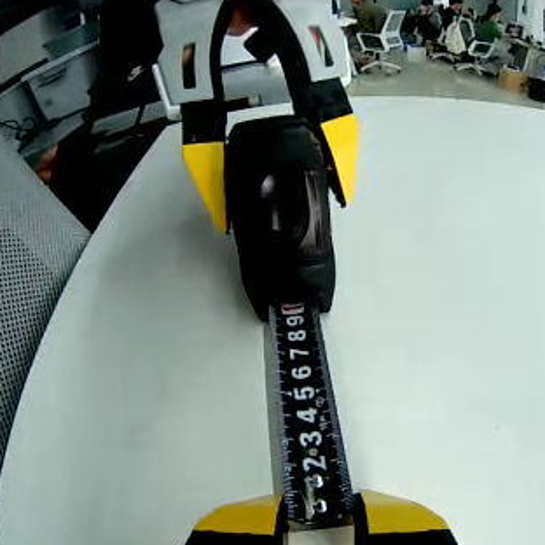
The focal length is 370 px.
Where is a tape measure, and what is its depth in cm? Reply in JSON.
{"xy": [310, 442], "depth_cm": 12.4}
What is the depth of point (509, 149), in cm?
33.1
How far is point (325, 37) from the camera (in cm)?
15.5
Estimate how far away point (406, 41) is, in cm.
361.2
